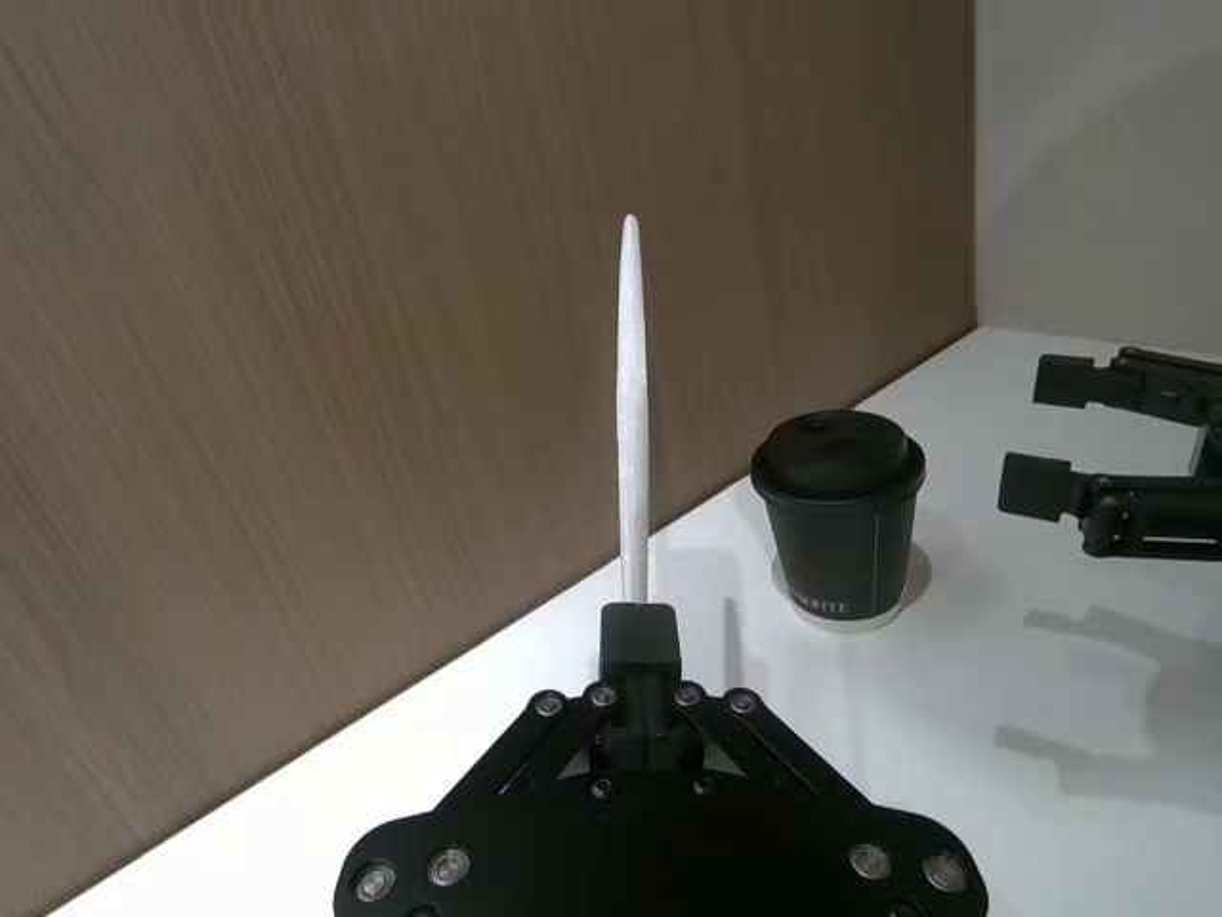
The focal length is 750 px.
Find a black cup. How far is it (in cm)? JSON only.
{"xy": [837, 476], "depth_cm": 37.0}
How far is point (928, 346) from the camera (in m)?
0.726
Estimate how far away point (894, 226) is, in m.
0.644
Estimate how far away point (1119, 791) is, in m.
0.309
